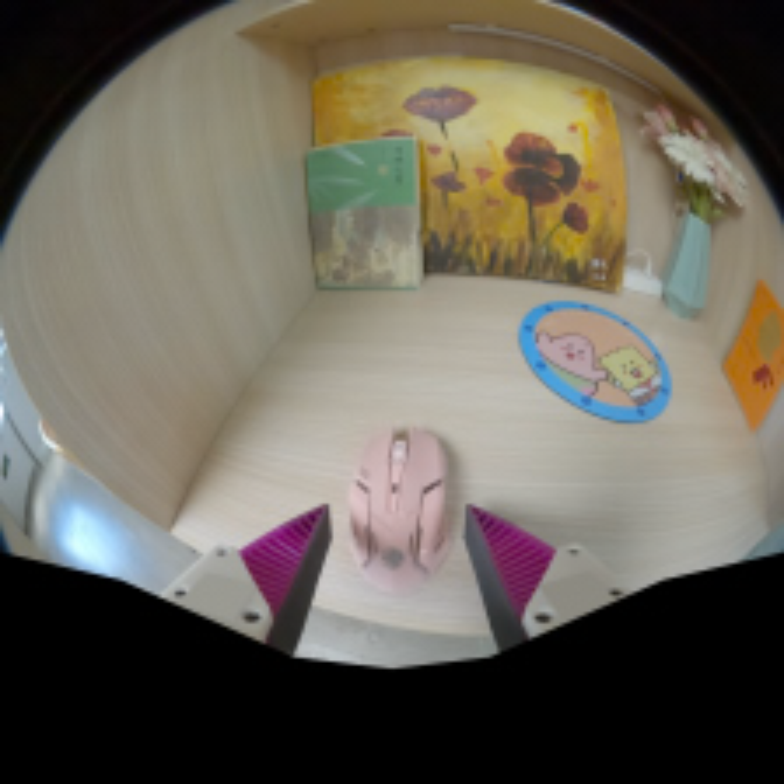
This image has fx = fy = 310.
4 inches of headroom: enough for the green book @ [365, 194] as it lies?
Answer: no
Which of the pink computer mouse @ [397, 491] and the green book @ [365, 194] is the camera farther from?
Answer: the green book
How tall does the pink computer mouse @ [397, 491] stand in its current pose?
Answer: 1.6 inches
